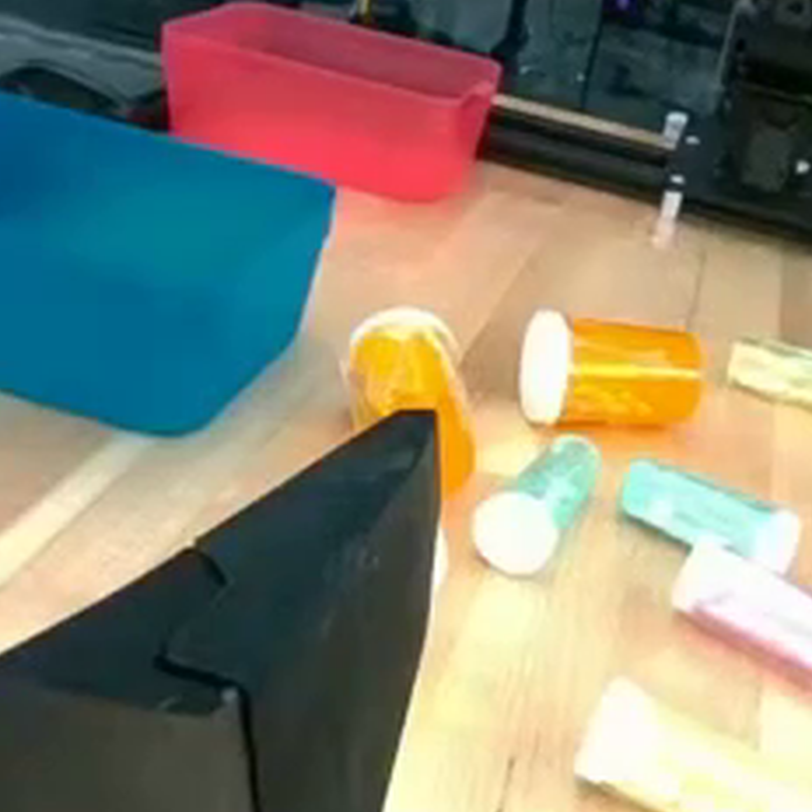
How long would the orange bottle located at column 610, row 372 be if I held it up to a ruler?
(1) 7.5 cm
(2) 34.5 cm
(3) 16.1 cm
(1) 7.5 cm
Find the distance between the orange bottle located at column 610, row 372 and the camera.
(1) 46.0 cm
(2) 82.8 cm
(1) 46.0 cm
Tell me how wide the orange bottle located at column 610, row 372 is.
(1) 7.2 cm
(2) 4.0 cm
(2) 4.0 cm
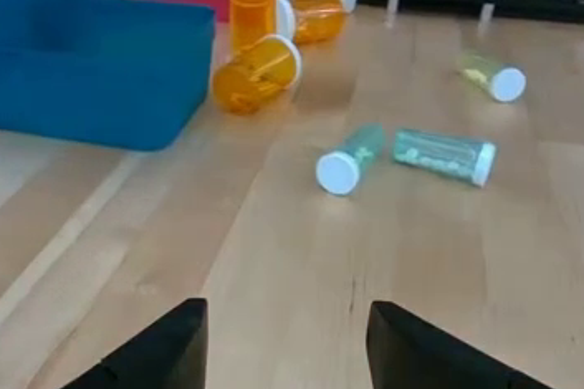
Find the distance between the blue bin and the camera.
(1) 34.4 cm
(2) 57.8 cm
(1) 34.4 cm
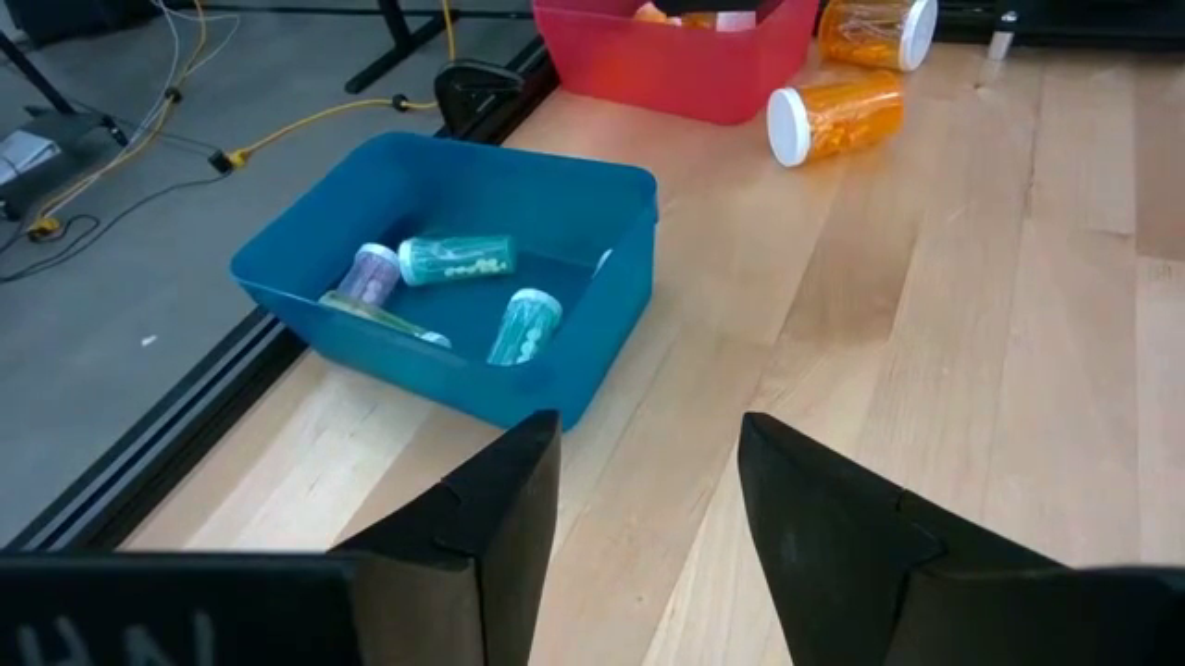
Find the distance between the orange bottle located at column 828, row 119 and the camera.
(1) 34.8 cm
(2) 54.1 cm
(1) 34.8 cm
